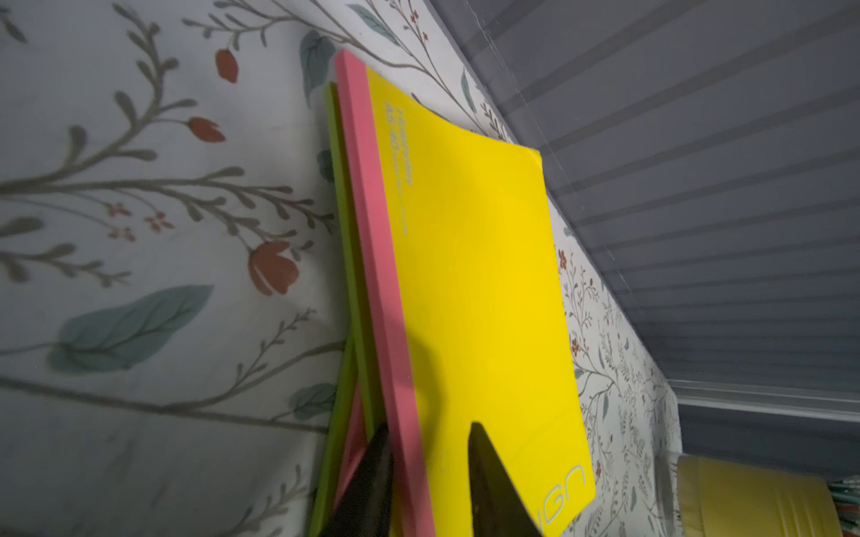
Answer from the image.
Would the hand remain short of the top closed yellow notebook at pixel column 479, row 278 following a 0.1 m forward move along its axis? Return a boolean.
False
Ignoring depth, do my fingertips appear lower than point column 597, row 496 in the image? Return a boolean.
False.
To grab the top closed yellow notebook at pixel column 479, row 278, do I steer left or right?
It's right for the top closed yellow notebook at pixel column 479, row 278.
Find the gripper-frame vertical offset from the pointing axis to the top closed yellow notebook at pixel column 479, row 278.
The up/down move of the end effector in its own frame that lines it up with the top closed yellow notebook at pixel column 479, row 278 is 0.021 m up.
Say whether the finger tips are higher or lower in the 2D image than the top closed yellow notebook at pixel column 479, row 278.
The finger tips are lower in the 2D image.
